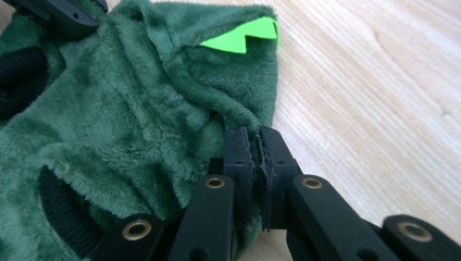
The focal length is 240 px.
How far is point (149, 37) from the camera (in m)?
0.113
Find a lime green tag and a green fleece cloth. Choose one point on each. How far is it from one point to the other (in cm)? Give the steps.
Lime green tag: pixel (261, 28), depth ≈ 9.9 cm
Green fleece cloth: pixel (135, 110), depth ≈ 9.0 cm
Gap in the image plane ≈ 6.0 cm
Depth gap = 9.9 − 9.0 = 0.9 cm
Straight-line distance = √(gap in the image plane² + depth gap²) = √(6.0² + 0.9²) = 6.1 cm
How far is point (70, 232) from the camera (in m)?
0.073
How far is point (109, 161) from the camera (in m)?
0.079
